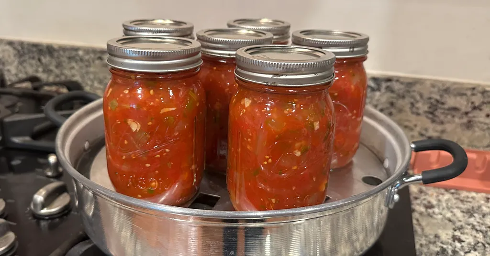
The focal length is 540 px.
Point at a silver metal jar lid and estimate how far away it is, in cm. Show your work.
Location: (284, 65)
Endpoints: (237, 63), (332, 67)
Size in the image = √((332 − 237)² + (67 − 63)²) = 95 px
True size ≈ 7.2 cm
Depth = focal length × true size ÷ size in the image = 540 × 7.2 ÷ 95 = 40.9 cm
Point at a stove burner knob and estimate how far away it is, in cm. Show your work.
Location: (51, 200)
Endpoints: (34, 214), (67, 188)
Size in the image = √((67 − 34)² + (214 − 188)²) = 42 px
True size ≈ 4.0 cm
Depth = focal length × true size ÷ size in the image = 540 × 4.0 ÷ 42 = 51.4 cm
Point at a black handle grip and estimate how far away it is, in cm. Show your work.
Location: (444, 170)
Endpoints: (413, 141), (462, 171)
Size in the image = √((462 − 413)² + (171 − 141)²) = 57 px
True size ≈ 5.1 cm
Depth = focal length × true size ÷ size in the image = 540 × 5.1 ÷ 57 = 48.3 cm
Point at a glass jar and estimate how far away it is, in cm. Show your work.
Location: (155, 118)
Endpoints: (150, 36), (159, 201)
Size in the image = √((159 − 150)² + (201 − 36)²) = 165 px
True size ≈ 13.4 cm
Depth = focal length × true size ÷ size in the image = 540 × 13.4 ÷ 165 = 43.9 cm
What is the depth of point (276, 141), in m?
0.41
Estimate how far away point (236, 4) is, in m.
0.67
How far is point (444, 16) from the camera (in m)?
0.62
